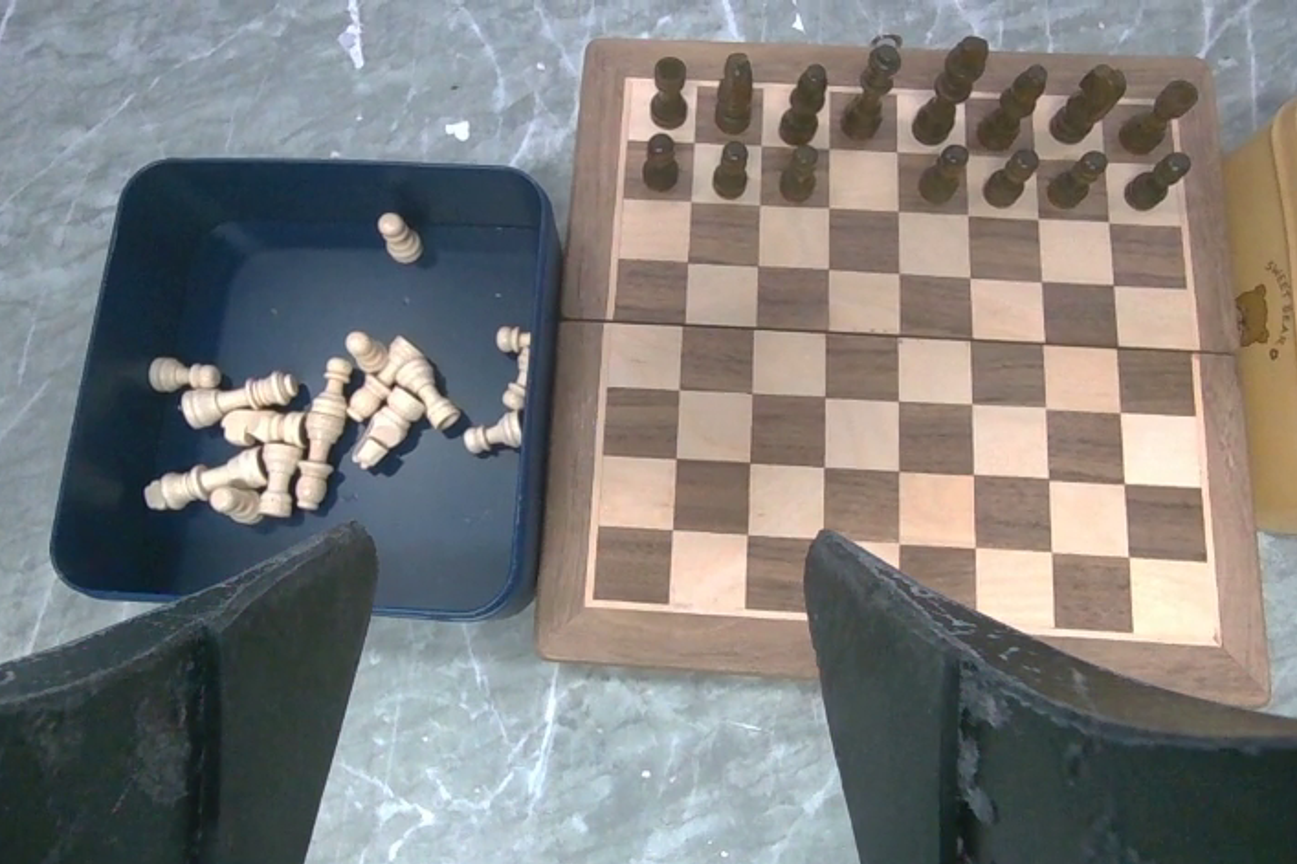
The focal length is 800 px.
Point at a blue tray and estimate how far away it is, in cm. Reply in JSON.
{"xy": [252, 270], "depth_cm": 38.3}
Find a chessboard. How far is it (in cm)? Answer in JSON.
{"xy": [894, 367], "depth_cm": 33.6}
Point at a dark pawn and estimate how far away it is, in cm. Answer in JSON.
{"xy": [1149, 188], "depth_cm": 33.5}
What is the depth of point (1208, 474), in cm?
32.1
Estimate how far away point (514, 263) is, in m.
0.376
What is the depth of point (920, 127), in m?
0.353
